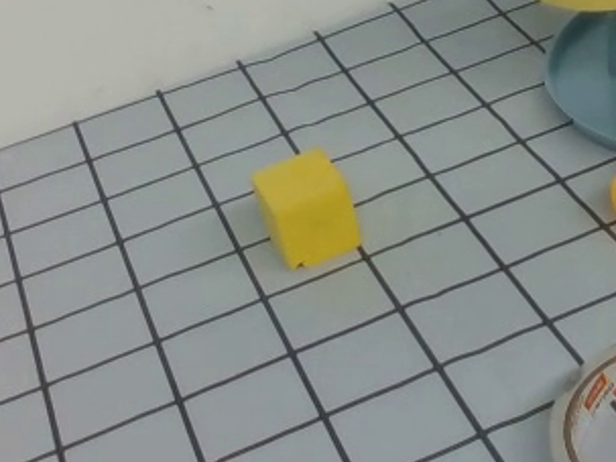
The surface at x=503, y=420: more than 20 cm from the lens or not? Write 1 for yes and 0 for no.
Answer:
1
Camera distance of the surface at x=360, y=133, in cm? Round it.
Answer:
62 cm
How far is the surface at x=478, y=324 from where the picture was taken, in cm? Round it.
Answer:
49 cm
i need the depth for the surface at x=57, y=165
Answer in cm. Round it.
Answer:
66 cm
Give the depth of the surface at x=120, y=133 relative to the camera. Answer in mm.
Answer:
674 mm
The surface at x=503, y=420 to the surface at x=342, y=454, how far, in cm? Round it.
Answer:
6 cm
